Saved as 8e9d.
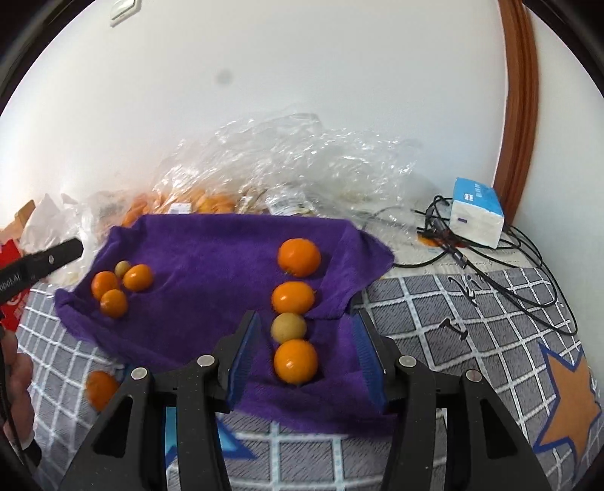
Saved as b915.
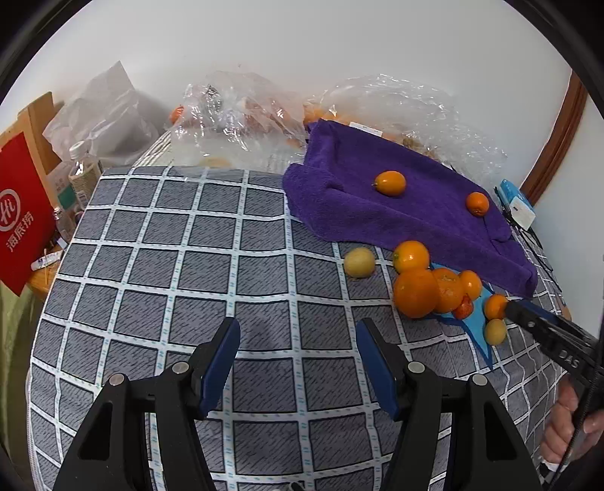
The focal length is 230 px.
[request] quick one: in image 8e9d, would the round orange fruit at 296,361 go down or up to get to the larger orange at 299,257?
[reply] Up
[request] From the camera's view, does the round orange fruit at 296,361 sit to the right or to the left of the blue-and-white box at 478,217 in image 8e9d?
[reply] Left
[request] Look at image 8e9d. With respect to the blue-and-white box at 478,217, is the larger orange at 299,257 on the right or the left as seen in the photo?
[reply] Left
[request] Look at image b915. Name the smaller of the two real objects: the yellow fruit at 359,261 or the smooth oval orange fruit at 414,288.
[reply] The yellow fruit
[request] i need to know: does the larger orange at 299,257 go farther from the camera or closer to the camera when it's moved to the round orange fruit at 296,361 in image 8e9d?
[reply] Closer
